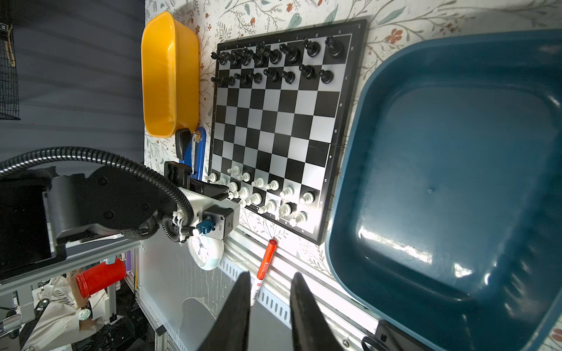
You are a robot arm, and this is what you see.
How far forward of the tool tip is the board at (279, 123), along the tool axis in inches? Roughly is fine. Number only.

10

For alignment with the board, would you move the gripper left or right?

right

